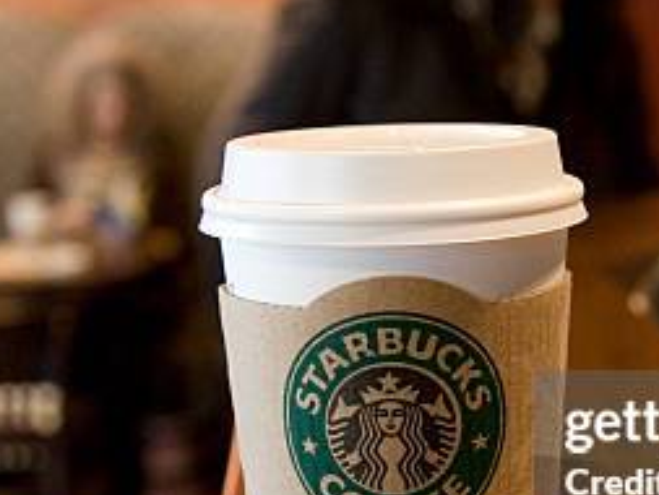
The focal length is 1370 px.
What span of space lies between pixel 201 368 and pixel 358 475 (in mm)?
4866

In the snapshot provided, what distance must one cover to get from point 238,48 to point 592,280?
4091 mm

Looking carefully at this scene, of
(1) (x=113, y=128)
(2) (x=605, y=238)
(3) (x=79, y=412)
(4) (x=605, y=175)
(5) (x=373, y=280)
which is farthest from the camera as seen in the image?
(1) (x=113, y=128)

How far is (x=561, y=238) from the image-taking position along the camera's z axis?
2.37 feet

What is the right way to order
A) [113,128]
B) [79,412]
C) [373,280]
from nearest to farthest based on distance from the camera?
[373,280]
[79,412]
[113,128]

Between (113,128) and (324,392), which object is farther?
(113,128)

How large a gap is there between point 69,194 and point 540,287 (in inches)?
190

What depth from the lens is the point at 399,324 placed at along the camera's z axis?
66cm

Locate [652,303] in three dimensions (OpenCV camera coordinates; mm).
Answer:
(422, 73, 1768)

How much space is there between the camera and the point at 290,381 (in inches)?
26.9

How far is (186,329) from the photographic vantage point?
5.47 metres

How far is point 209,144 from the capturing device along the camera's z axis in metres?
2.23

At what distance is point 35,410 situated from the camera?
4.14m

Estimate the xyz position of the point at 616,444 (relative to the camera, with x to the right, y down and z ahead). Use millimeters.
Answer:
(202, 138, 953)

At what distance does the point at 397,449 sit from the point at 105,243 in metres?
4.43

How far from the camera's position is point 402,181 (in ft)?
2.21

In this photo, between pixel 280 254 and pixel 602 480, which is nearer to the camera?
pixel 280 254

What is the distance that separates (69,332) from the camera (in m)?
4.22

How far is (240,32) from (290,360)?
17.0 feet

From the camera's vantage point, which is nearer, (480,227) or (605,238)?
(480,227)

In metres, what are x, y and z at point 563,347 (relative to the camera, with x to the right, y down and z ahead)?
(0.13, 0.05, 0.74)

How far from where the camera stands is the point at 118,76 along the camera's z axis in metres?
5.37

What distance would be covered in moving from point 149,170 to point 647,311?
3.85 metres
